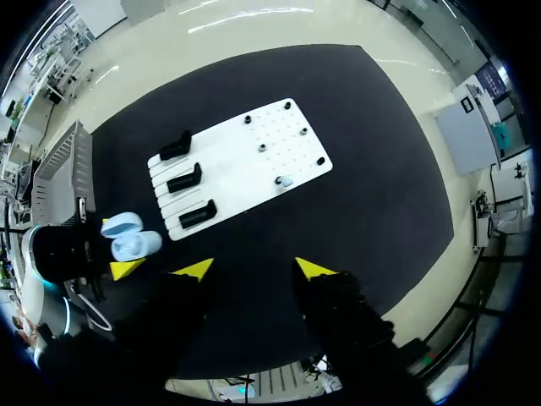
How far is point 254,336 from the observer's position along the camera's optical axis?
0.790 ft

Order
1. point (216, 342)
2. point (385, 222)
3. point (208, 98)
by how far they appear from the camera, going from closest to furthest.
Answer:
1. point (216, 342)
2. point (385, 222)
3. point (208, 98)

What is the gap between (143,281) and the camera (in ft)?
0.818

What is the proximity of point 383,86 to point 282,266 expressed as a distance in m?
0.510

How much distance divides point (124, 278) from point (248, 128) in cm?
37.3

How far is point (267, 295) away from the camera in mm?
254

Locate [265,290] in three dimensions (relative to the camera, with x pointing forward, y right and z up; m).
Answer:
(0.256, 0.008, -0.146)

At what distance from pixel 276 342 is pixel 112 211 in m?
0.398

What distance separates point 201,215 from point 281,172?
0.460 feet

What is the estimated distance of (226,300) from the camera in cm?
25.1

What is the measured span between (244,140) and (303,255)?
21.1 cm

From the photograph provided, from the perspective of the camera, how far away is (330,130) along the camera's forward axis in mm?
301

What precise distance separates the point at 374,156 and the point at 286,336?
0.377 metres

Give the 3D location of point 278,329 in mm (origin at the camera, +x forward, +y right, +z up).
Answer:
(244, 31, -225)

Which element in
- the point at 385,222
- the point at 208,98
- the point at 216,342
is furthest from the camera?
the point at 208,98

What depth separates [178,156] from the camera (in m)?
0.282

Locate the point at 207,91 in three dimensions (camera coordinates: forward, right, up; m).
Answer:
(0.310, -0.109, 0.218)

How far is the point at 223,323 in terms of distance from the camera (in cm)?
24.3

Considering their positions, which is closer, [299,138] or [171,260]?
[171,260]

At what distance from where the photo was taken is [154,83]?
315 mm

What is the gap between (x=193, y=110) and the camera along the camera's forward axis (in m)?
0.302

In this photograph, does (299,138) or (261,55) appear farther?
(261,55)

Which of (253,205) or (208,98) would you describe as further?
(208,98)
